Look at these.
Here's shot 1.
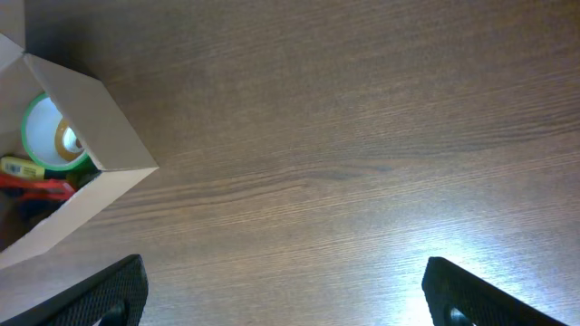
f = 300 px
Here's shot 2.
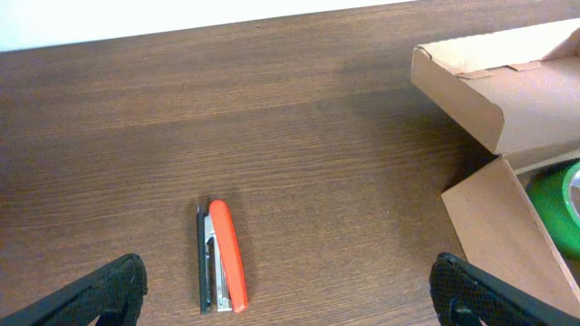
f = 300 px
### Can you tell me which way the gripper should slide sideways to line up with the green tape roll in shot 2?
right

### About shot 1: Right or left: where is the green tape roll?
left

